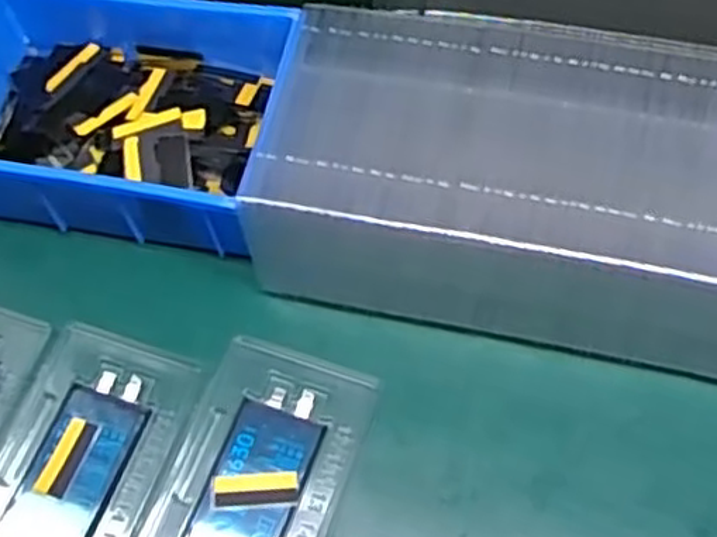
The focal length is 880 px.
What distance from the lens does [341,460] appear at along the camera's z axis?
0.423 metres

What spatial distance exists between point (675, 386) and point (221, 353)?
232mm

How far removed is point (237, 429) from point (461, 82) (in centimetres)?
20.1

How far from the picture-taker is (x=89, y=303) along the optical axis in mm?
468

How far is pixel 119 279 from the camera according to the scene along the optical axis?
0.479m

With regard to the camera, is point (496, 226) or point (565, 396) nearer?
point (496, 226)

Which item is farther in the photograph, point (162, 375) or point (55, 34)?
point (55, 34)

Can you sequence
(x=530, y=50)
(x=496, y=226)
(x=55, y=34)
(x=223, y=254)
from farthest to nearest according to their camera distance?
(x=55, y=34)
(x=223, y=254)
(x=530, y=50)
(x=496, y=226)

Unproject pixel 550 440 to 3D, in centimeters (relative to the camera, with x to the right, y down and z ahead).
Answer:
(9.5, 8.5, 43.1)

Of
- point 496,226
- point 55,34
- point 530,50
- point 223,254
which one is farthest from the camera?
point 55,34

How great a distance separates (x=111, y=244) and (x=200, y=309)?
2.75 inches

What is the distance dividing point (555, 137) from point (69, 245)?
0.892 ft

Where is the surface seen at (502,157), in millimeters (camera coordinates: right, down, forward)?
(66, -51, 404)

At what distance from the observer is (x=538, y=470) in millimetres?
424

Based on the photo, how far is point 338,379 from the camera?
44.3cm

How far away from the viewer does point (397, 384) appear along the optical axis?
0.441 metres

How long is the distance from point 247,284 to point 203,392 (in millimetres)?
69

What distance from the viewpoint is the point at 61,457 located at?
0.429 meters

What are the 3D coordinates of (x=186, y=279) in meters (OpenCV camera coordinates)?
(-0.094, 0.006, 0.479)

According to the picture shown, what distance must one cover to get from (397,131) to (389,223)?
0.050m

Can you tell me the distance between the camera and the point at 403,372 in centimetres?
44.5

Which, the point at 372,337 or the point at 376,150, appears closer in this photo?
the point at 376,150

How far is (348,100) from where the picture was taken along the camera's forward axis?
1.400 feet
